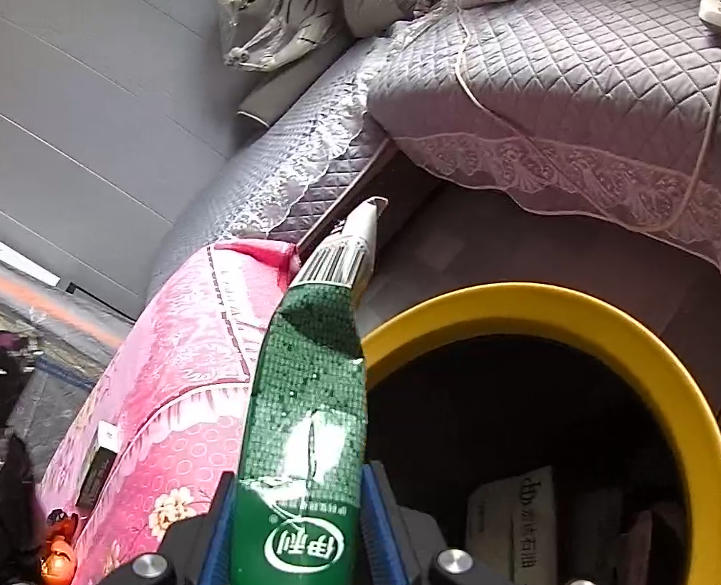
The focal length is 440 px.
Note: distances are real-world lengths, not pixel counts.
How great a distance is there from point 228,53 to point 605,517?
186.1 cm

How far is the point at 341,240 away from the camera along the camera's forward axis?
15.4 centimetres

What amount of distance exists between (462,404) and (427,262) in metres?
0.95

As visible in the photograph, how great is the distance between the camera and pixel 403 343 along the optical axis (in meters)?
0.26

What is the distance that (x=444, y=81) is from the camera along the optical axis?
0.72 meters

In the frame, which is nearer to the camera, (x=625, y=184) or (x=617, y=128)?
(x=617, y=128)

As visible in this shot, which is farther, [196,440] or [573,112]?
[573,112]

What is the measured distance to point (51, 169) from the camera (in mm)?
1611

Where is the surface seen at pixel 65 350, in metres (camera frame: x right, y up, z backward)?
(-1.137, -0.187, -1.422)

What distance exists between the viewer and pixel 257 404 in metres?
0.12

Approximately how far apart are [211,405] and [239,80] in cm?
187.0

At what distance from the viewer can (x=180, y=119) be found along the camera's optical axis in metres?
1.80

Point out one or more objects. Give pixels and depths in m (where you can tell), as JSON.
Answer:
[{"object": "pink bed", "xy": [170, 431], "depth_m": 0.362}, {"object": "flattened green milk pouch", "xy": [306, 452], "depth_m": 0.109}, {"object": "yellow bin", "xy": [692, 431]}]

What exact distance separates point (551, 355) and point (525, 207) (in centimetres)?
65.2

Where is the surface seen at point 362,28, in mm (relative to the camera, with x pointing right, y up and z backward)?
(44, 1029, -1483)

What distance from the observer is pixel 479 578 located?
0.222ft

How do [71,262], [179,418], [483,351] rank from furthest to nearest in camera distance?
1. [71,262]
2. [179,418]
3. [483,351]

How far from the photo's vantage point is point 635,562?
0.22 m
